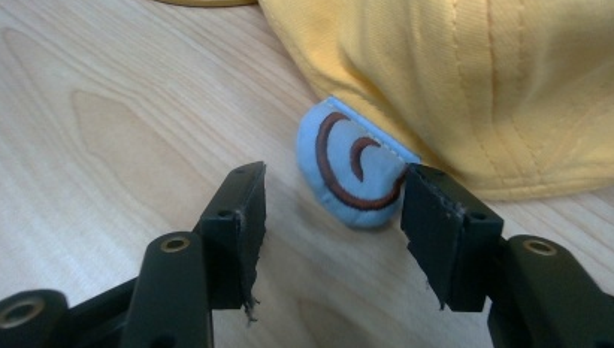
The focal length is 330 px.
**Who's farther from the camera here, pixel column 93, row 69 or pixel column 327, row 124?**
pixel column 93, row 69

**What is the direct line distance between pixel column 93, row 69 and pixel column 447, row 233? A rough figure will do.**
6 in

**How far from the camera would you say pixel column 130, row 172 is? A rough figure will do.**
5 in

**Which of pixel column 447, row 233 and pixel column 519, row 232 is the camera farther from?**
pixel column 519, row 232

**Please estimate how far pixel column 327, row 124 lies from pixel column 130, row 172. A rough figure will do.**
3 in

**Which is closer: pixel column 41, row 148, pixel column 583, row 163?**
pixel column 583, row 163

